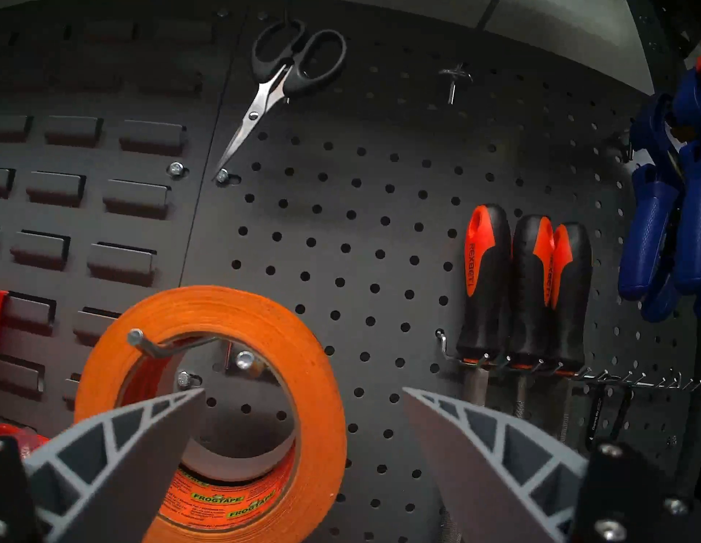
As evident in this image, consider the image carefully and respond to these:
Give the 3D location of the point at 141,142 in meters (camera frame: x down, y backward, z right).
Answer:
(-0.102, -0.251, -0.159)

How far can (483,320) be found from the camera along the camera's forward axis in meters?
0.233

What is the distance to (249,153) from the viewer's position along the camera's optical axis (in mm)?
262

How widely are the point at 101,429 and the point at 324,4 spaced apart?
1.154 ft

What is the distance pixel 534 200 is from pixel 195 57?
29.5 cm

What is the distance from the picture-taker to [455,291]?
26.4 cm

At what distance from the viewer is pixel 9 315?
21.4 centimetres

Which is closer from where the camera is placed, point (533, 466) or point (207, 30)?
point (533, 466)

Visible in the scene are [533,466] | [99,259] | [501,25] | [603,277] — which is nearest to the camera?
[533,466]

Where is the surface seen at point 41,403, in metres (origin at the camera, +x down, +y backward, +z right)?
(0.097, -0.211, -0.230)

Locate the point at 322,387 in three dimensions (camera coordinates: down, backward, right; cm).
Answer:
(4.3, -12.9, -1.0)

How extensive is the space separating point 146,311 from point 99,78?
25.6cm

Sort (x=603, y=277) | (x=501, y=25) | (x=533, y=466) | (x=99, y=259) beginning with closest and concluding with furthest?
1. (x=533, y=466)
2. (x=99, y=259)
3. (x=603, y=277)
4. (x=501, y=25)

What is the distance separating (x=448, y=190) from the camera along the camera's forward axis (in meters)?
0.276

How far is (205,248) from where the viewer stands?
0.808 feet

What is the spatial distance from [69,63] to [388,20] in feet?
0.922

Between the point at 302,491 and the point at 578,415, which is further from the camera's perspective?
the point at 578,415

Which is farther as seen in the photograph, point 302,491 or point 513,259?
point 513,259

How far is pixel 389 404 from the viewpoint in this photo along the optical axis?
24.5 cm

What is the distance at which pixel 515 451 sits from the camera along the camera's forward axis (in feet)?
0.265

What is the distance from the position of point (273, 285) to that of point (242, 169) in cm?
9.1

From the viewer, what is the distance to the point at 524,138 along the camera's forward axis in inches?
11.51

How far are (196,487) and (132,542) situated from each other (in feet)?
0.291
